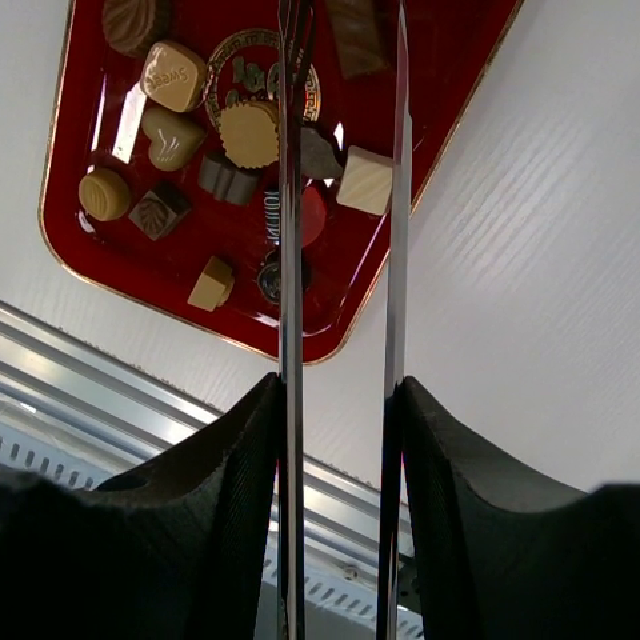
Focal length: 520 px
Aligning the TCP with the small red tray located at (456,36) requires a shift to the right.
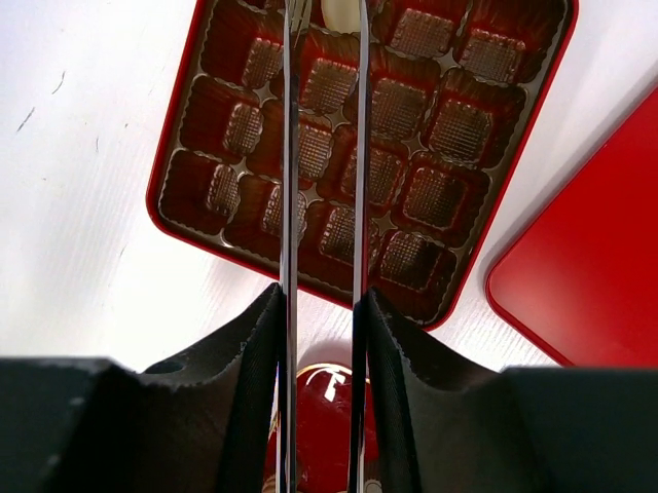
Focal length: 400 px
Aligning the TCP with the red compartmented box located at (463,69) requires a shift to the right.
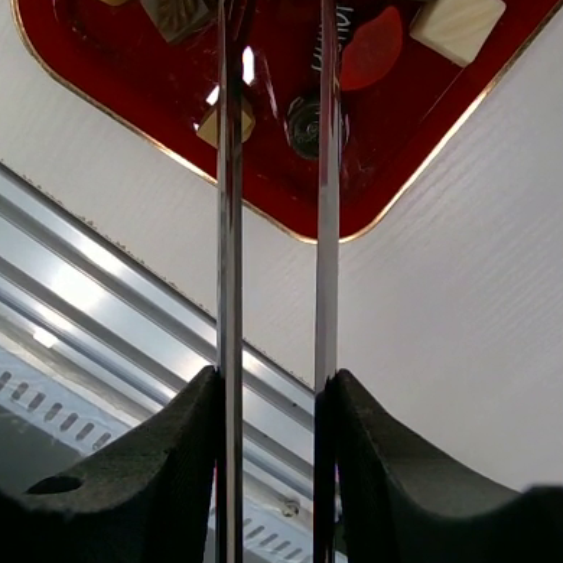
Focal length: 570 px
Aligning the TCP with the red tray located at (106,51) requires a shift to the left.
